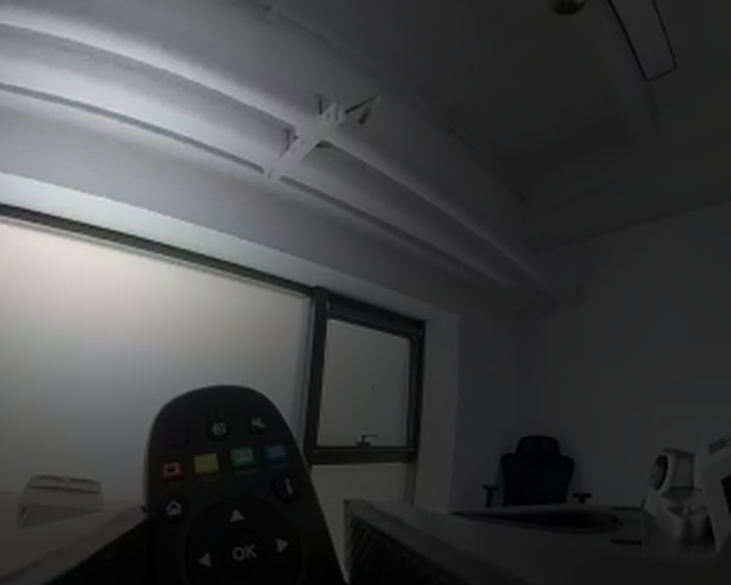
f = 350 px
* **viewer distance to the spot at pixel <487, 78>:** 2.4 metres.
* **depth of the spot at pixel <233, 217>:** 1.3 metres.
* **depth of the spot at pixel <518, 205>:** 3.3 metres.
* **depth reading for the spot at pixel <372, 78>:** 2.1 metres.
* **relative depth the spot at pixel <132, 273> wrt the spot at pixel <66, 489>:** 0.7 metres.
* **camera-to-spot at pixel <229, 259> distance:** 1.5 metres.
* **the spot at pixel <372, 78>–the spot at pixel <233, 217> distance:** 1.4 metres.
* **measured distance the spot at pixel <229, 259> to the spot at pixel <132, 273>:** 0.4 metres.
